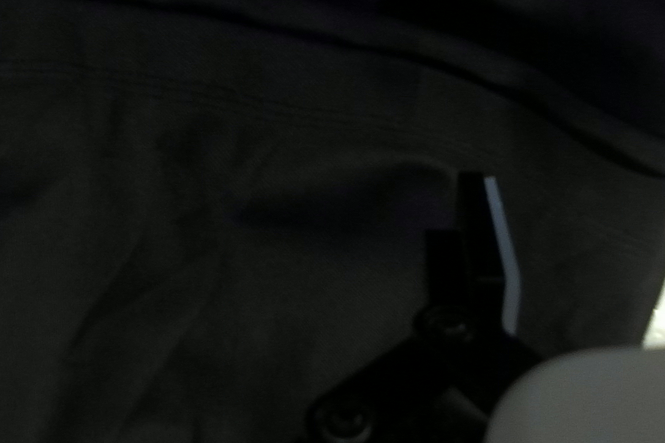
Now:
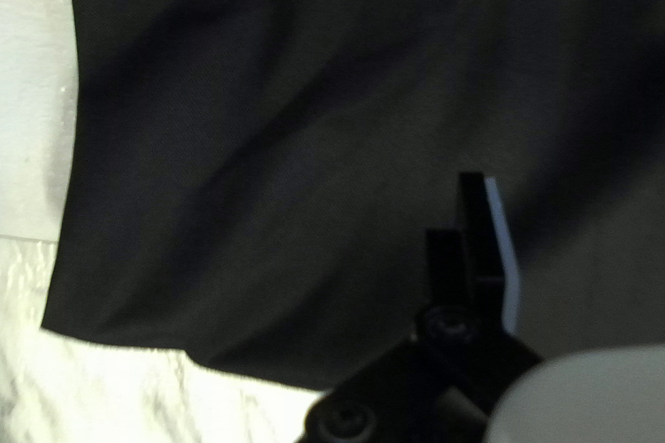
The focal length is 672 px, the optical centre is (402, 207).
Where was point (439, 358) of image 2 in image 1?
on the gripper
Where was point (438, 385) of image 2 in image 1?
on the gripper
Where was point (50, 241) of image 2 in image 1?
out of view
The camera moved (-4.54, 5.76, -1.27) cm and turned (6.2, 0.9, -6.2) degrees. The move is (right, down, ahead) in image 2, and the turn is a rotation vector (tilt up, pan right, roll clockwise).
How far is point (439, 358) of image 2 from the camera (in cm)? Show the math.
Match in image 1: it moves with the camera, so can't triangulate
Depth by eye: about 10.2 cm
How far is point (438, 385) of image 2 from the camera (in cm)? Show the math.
Match in image 1: it moves with the camera, so can't triangulate
Depth by eye: about 10.3 cm
